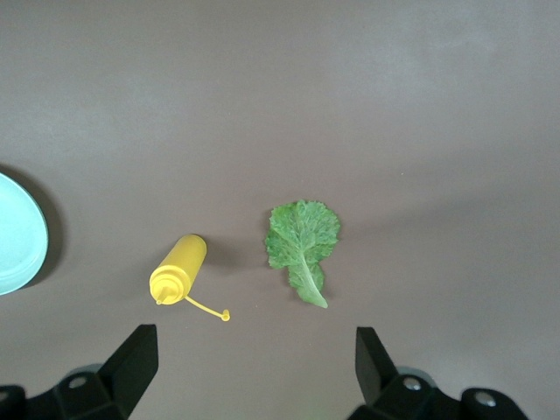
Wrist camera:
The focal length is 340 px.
Question: If a printed copy of the photo were rotated by 180 degrees once, where would the yellow squeeze bottle at [171, 280] be, right or left?
Answer: right

Question: Which way would a fan aimed from the green lettuce leaf at [302, 238] at the yellow squeeze bottle at [171, 280] push the air, left or right as seen by the camera?
Answer: left

